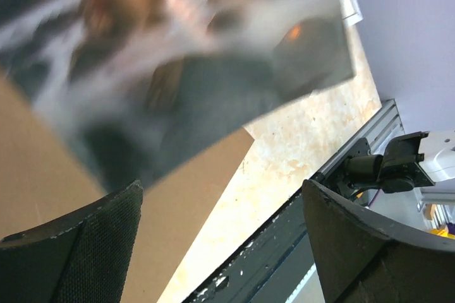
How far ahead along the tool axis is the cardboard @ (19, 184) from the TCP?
52 mm.

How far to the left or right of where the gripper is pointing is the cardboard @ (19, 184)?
182 mm to the left.

